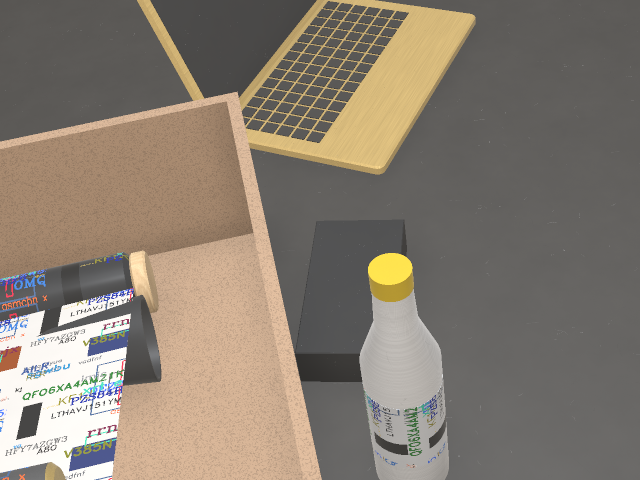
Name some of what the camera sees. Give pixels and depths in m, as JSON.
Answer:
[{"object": "bottle", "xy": [402, 379], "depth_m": 0.771}]

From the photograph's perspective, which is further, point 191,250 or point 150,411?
point 191,250

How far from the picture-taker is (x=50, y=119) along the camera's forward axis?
1.302 m

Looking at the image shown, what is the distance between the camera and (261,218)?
87.5 cm

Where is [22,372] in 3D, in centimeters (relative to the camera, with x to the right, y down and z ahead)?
(-24.9, 11.1, 91.1)

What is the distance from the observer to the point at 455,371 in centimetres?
95.5

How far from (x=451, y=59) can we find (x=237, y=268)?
0.392 metres

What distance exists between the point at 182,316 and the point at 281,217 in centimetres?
15.9

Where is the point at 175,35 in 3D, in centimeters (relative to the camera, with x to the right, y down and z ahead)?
(-15.5, -21.9, 116.5)

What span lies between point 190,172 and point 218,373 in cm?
19.8

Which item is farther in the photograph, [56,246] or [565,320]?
[56,246]

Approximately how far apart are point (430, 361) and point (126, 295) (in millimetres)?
316

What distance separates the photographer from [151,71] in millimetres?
1349

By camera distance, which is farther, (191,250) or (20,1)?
(20,1)

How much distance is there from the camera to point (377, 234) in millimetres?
1033

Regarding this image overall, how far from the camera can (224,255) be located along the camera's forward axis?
3.583ft

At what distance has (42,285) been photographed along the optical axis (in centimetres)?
100.1

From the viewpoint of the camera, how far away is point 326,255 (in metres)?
1.021
